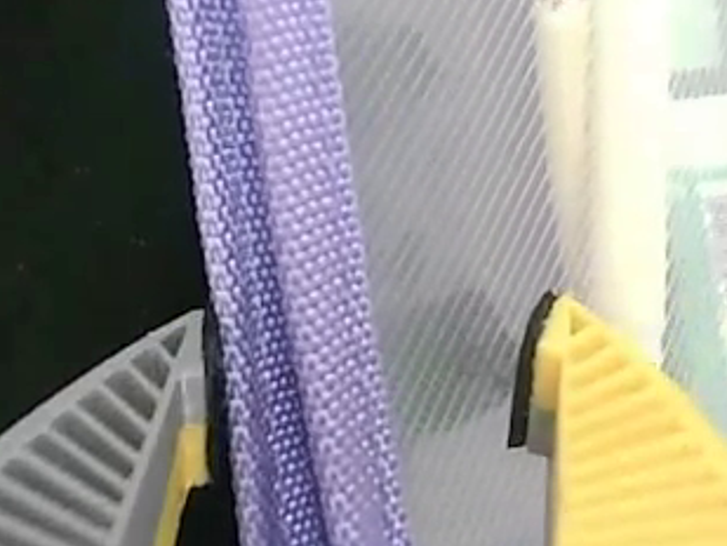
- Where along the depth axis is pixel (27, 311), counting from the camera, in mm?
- The estimated depth of pixel (27, 311) from the camera is 182 millimetres.
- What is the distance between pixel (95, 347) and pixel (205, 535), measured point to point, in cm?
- Measured in 3D, the distance from pixel (95, 347) to pixel (205, 535) is 3.8 centimetres.
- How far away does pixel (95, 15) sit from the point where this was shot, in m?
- Pixel (95, 15) is at a depth of 0.195 metres.
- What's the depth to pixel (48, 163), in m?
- Pixel (48, 163) lies at roughly 0.186 metres from the camera.
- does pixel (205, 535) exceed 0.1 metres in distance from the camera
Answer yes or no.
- Yes.
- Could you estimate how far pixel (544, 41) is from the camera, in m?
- The camera is separated from pixel (544, 41) by 0.209 metres.
